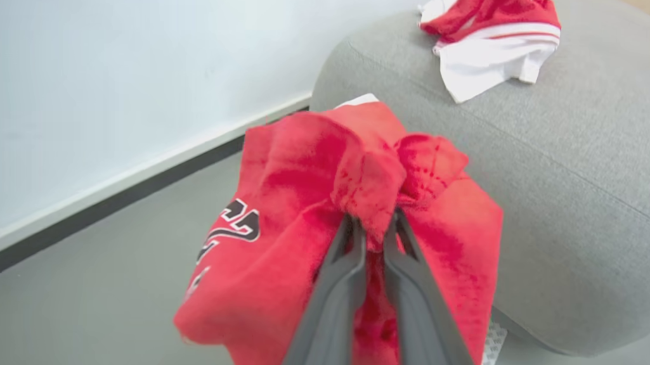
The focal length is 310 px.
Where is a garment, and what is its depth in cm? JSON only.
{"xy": [492, 17], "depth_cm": 34.1}
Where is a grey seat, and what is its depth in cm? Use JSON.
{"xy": [588, 142], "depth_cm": 32.9}
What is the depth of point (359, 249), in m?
0.08
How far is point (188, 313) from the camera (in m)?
0.09
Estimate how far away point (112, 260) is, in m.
0.49
